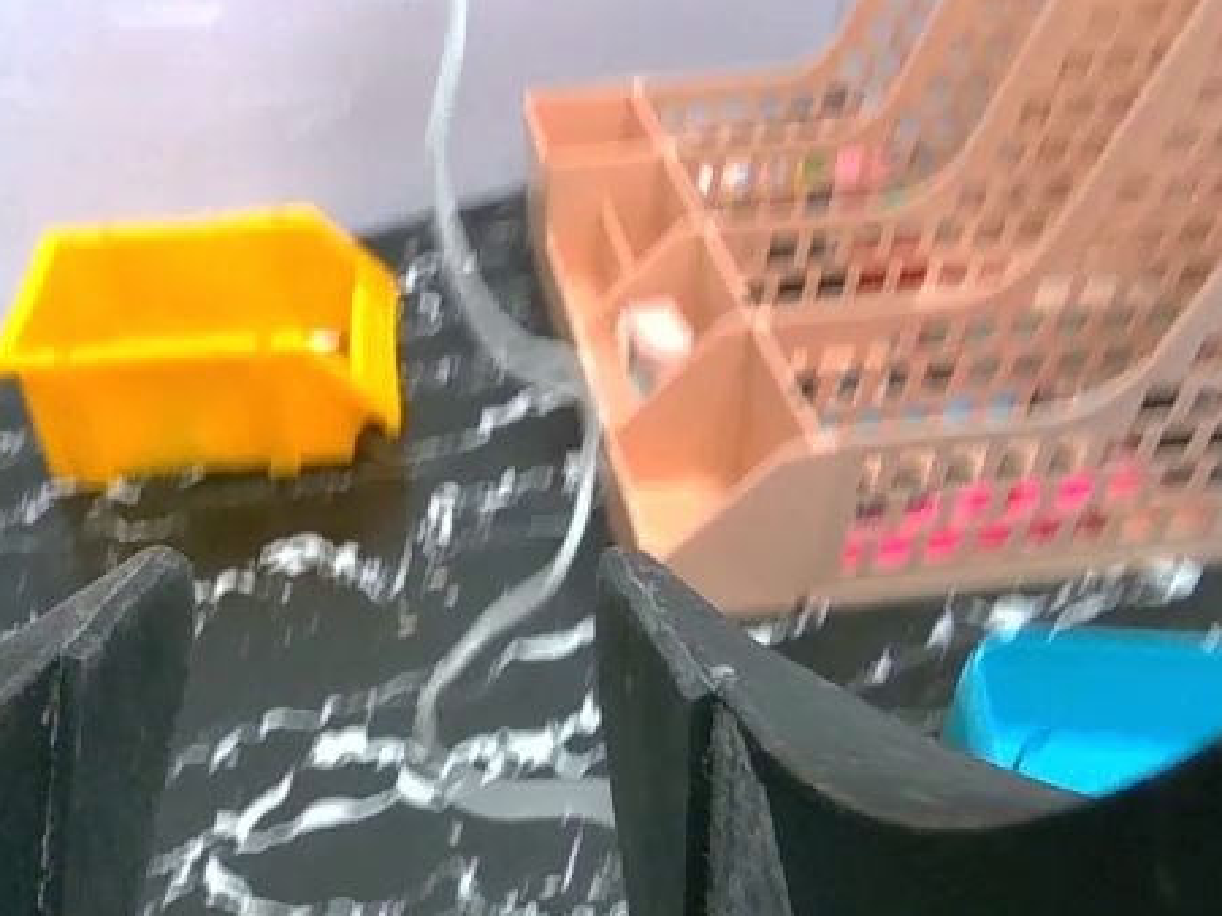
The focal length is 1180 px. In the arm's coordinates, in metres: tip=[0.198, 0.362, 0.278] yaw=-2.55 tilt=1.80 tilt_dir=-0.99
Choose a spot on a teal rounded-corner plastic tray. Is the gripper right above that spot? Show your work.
Teal rounded-corner plastic tray: at (1087, 705)
Going straight down, the gripper lands: below the picture
Offset right in the picture ≈ 0.218 m
Offset up in the picture ≈ 0.158 m
Picture right, in the arm's axes = (cos(yaw), sin(yaw)) = (cos(-2.55), sin(-2.55)) = (-0.830, -0.558)
Picture up, in the arm's axes = (-sin(yaw), cos(yaw)) = (0.558, -0.830)
Move = offset right × picture right + offset up × picture up = 0.218 × (-0.830, -0.558) + 0.158 × (0.558, -0.830) = (-0.093, -0.253) m
Goal = tip + move = (0.198, 0.362) + (-0.093, -0.253) = (0.105, 0.109) m
Length of the move = √((-0.093)² + (-0.253)²) = 0.270 m
Lined up (within 0.02 m)? 0.270 ≥ 0.02, so no
